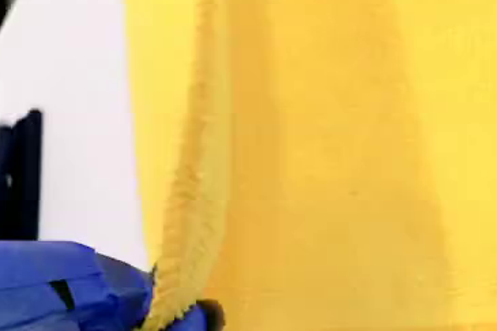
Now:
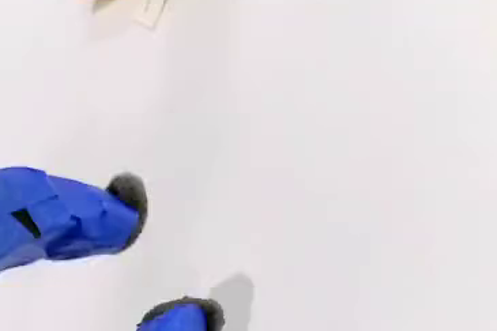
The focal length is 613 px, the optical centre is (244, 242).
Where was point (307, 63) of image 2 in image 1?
out of view
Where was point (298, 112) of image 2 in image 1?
out of view
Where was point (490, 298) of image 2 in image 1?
out of view
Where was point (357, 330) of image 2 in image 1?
out of view
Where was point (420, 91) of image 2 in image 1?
out of view
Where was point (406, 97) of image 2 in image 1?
out of view
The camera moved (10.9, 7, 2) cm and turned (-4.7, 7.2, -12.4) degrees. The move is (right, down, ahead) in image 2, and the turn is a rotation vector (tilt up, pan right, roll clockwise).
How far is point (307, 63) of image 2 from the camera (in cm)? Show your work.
Same point in image 1: out of view, so can't triangulate
Estimated depth ≈ 17.9 cm
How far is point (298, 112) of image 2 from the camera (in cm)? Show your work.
Same point in image 1: out of view, so can't triangulate
Estimated depth ≈ 17.6 cm
